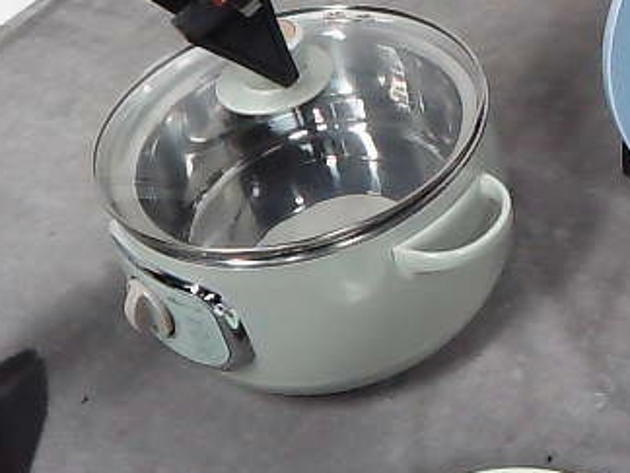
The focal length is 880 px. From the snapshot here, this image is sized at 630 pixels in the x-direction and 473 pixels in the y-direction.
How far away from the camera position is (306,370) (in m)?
0.500

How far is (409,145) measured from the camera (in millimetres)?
577

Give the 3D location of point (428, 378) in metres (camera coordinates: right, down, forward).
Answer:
(0.069, 0.086, 0.540)

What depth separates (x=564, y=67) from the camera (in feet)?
2.343

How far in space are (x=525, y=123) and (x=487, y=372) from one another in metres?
0.230

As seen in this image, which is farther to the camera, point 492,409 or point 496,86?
point 496,86

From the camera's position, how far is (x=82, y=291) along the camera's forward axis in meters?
0.664

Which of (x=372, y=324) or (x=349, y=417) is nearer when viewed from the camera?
(x=372, y=324)

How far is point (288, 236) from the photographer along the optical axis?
0.602 meters

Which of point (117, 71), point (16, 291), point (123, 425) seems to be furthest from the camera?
point (117, 71)

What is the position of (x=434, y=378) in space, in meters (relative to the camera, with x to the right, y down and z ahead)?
(0.073, 0.086, 0.539)

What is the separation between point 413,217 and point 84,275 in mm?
315

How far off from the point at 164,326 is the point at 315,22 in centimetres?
22.6

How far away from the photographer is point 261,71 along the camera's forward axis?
481 millimetres

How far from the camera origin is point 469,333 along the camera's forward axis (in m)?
0.556

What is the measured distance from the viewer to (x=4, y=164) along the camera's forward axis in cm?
80.1

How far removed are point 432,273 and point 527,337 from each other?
11.0 centimetres

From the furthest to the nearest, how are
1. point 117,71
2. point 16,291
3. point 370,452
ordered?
point 117,71 > point 16,291 > point 370,452

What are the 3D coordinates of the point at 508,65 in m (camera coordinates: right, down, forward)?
(0.165, -0.145, 0.734)

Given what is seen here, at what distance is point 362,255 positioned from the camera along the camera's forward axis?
1.484 ft

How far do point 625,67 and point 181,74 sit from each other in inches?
11.13

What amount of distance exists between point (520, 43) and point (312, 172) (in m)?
0.260

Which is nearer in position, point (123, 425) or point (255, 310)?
point (255, 310)
